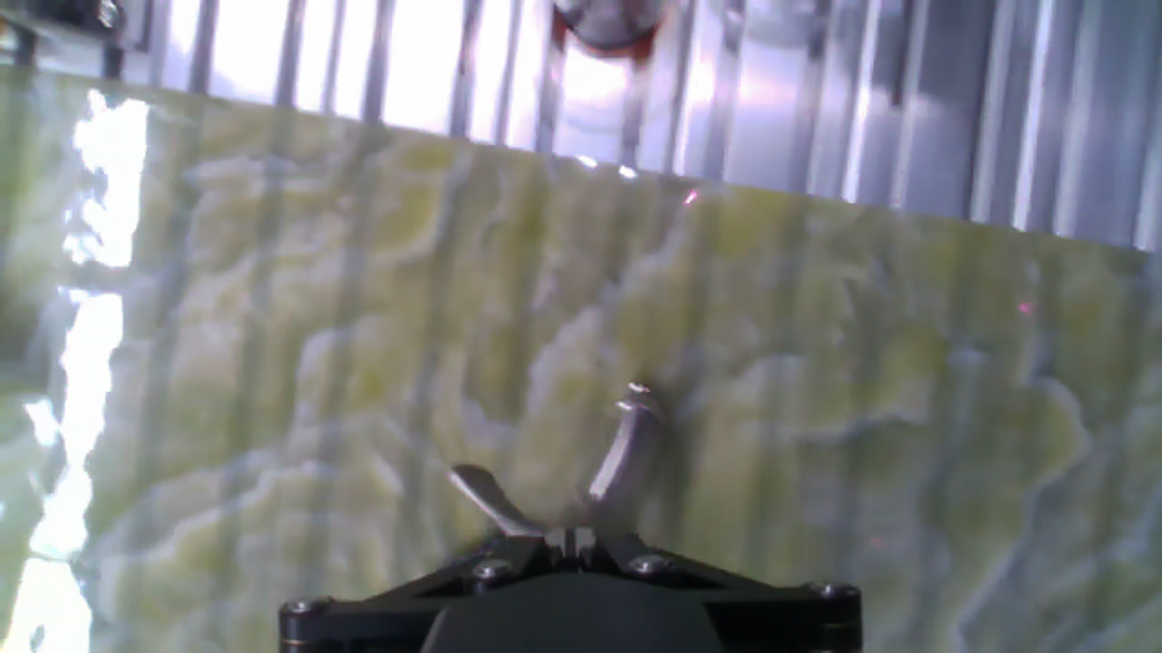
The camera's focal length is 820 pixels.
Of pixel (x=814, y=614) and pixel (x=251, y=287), pixel (x=251, y=287) is lower.
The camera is 36.9 centimetres above the tabletop.
